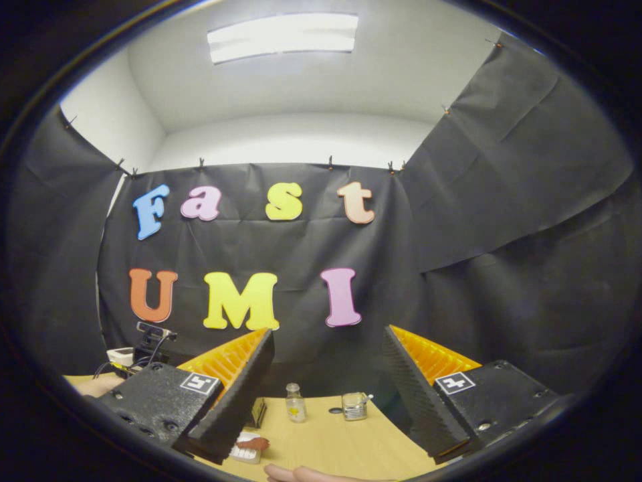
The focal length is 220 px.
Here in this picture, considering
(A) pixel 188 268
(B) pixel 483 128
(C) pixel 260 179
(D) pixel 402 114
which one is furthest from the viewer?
(D) pixel 402 114

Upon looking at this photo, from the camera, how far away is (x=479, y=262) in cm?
59.0

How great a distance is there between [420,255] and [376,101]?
188.9 centimetres

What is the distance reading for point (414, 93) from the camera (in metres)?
1.537

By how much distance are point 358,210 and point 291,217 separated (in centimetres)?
33.1

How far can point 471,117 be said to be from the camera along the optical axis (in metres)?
0.553

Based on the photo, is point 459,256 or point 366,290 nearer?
point 459,256

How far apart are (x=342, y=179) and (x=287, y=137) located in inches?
34.83

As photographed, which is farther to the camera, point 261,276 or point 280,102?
point 280,102

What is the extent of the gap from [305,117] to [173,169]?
1.369 metres

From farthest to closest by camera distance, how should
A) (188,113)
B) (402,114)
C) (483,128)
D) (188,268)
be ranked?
(402,114), (188,113), (188,268), (483,128)

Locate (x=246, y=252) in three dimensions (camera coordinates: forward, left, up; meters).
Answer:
(0.951, 0.344, -0.056)

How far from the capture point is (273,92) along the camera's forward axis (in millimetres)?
1531

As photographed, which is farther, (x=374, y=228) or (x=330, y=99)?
(x=330, y=99)

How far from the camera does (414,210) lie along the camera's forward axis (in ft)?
3.331

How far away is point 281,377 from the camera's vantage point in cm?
74.6

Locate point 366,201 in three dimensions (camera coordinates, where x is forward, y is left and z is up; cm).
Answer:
(109.5, -23.9, 23.3)

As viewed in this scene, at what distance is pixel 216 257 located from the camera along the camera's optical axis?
0.924 metres

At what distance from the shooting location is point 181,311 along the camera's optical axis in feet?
2.658

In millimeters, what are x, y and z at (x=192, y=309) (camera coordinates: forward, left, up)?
(826, 601, -357)

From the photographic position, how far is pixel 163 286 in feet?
2.690

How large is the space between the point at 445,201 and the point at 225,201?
1.051 meters

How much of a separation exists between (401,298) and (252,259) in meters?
0.710
